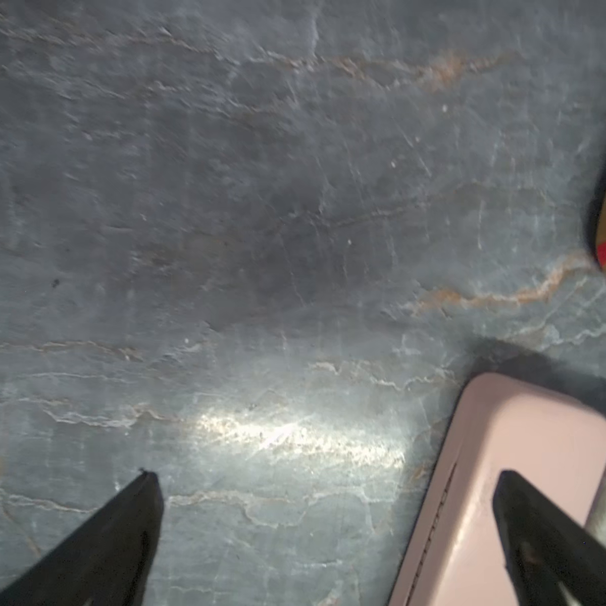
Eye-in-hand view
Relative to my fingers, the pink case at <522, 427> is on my right.
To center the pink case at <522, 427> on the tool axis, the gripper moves 9.0 cm right and 2.8 cm down.
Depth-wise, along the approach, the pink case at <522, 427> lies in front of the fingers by 4.8 cm.
